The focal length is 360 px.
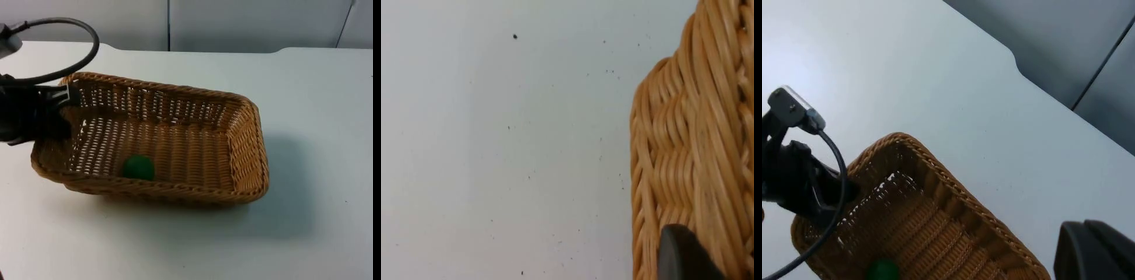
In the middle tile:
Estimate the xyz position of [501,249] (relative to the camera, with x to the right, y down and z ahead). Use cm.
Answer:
(-3.1, 4.7, 16.4)

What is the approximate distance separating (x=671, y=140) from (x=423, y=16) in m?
0.131

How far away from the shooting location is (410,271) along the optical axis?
0.147 m

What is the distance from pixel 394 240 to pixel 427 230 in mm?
13

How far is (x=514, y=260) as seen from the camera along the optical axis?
0.540ft

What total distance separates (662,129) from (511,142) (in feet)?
0.254

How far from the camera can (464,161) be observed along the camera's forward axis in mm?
166

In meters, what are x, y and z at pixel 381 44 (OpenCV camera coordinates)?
(-0.085, -0.046, 0.163)

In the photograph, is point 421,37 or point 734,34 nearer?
point 734,34

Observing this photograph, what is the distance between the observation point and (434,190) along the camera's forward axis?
15.8cm

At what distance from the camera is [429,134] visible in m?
0.162

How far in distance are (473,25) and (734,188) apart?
146mm

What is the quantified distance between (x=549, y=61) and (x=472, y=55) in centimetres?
4.0

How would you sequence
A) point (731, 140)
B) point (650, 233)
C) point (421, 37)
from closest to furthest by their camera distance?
point (731, 140) → point (650, 233) → point (421, 37)

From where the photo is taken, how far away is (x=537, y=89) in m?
0.187

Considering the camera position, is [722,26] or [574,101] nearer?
[722,26]

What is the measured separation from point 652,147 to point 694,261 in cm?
5.9

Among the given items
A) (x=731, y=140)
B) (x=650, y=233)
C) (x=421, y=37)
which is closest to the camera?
(x=731, y=140)

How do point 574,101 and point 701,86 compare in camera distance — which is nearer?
point 701,86

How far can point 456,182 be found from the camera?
16.3 centimetres

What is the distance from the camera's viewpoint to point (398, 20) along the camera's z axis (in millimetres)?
168

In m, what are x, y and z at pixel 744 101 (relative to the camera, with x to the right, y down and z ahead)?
(0.055, -0.014, 0.113)

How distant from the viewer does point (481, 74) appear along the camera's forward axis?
0.589 ft
